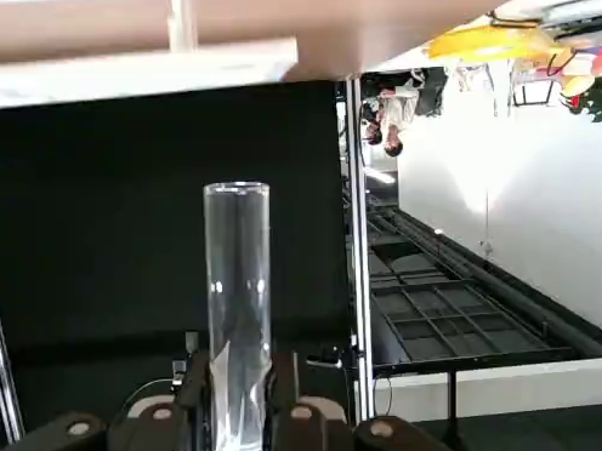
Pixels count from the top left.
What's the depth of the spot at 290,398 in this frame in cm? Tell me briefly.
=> Somewhere near 12.0 cm.
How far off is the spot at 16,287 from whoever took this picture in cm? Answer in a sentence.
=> It's 139.7 cm away.
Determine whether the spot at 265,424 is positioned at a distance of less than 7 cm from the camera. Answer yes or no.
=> No.
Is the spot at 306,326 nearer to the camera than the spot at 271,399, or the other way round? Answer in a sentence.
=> The closer one is the spot at 271,399.
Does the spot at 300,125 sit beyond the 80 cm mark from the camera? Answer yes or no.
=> Yes.
